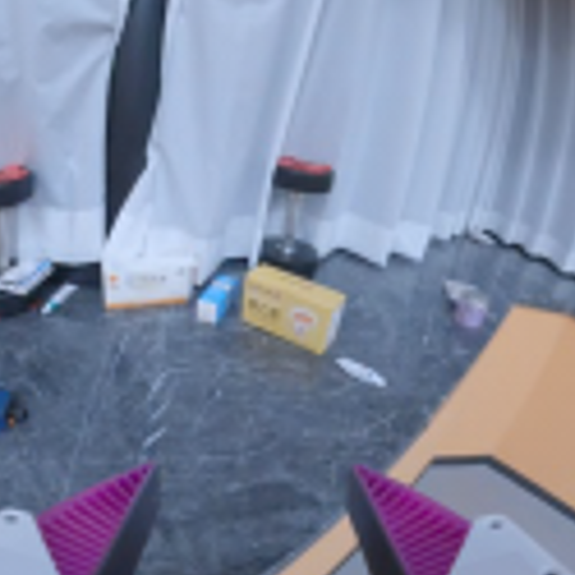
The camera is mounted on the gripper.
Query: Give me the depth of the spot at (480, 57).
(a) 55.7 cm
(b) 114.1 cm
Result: b
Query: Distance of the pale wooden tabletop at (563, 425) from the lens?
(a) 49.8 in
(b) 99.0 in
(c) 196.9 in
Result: a
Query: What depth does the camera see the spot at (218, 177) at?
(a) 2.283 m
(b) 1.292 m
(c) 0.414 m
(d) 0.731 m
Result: d
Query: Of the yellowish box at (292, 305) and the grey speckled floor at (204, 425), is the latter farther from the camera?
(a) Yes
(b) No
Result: b
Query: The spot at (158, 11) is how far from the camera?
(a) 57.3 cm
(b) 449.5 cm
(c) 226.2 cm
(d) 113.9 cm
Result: a
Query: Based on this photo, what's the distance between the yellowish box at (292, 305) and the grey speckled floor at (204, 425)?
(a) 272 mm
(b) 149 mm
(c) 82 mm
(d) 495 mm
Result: a
